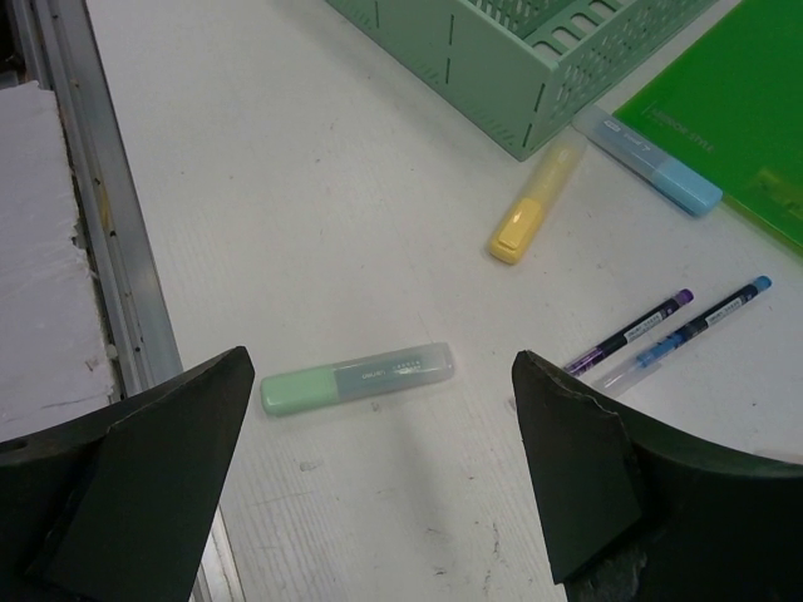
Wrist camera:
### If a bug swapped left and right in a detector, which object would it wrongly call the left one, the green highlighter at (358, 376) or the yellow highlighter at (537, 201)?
the yellow highlighter

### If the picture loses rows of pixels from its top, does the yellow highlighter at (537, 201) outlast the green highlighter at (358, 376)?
no

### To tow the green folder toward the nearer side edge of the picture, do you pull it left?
no

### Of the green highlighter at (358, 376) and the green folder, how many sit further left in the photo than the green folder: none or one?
one

